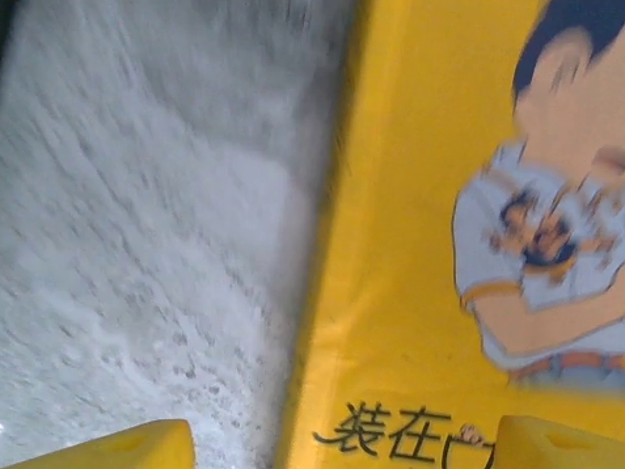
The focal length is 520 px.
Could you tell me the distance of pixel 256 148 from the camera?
0.138m

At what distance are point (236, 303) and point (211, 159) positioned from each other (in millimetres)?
39

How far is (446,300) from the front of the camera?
15.0 centimetres

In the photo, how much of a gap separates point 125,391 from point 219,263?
41mm

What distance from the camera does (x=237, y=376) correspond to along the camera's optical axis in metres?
0.143

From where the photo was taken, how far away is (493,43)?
0.144 m

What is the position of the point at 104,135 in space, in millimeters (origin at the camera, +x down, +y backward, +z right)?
(-24, -126, -50)

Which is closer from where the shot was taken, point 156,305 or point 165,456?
point 165,456

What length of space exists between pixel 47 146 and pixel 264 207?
53mm

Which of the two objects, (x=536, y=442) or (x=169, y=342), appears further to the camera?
(x=169, y=342)

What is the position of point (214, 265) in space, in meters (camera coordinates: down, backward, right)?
(0.008, -0.138, -0.026)

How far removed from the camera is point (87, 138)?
0.410 ft

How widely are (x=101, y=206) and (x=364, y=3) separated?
88mm

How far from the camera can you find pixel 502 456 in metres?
0.088

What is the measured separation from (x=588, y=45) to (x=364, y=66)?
0.065 metres

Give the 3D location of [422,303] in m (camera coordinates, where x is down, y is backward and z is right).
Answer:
(0.020, -0.150, 0.033)

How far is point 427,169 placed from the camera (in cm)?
14.7

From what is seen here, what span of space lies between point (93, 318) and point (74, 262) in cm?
1.5

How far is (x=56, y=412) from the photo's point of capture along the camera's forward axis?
0.129 metres

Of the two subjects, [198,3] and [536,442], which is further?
[198,3]

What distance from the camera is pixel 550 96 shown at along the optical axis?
145mm
